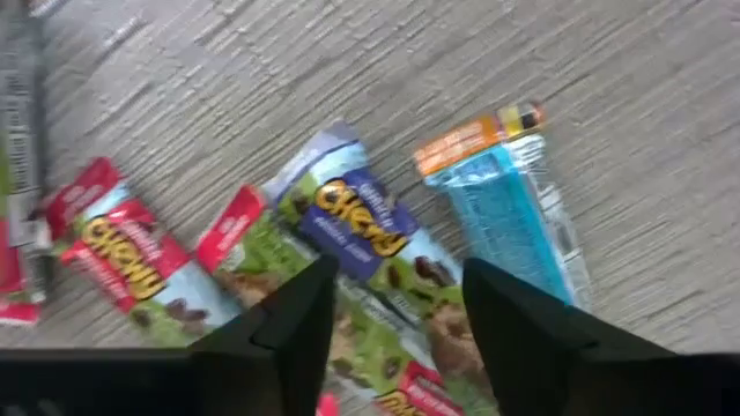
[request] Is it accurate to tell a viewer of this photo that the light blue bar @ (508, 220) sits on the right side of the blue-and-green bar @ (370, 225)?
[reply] Yes.
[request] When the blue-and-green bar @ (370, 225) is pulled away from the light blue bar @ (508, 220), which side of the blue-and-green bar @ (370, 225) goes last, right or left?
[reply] Right.
